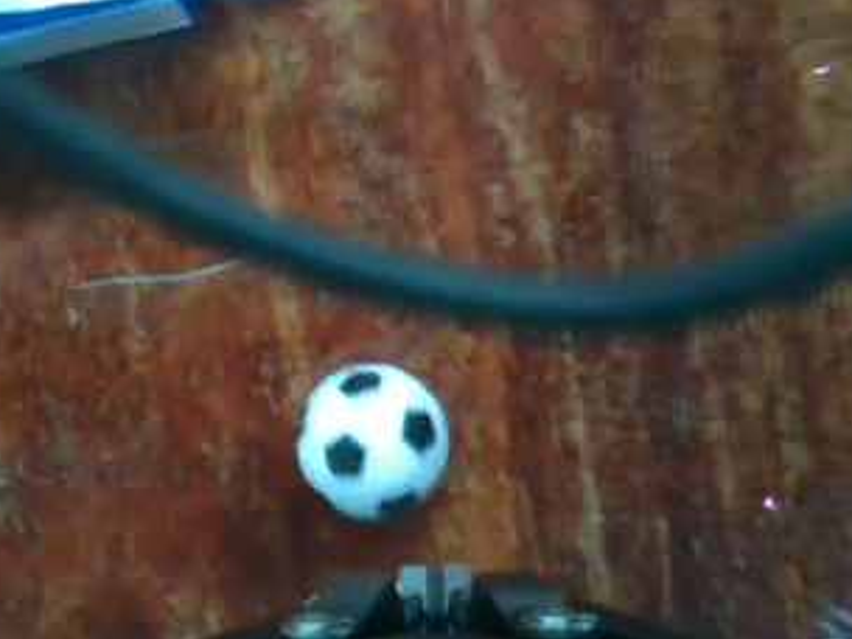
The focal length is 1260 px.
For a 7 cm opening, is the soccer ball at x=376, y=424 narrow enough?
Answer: Yes.
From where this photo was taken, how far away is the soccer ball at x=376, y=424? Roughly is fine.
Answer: Depth: 30 cm.
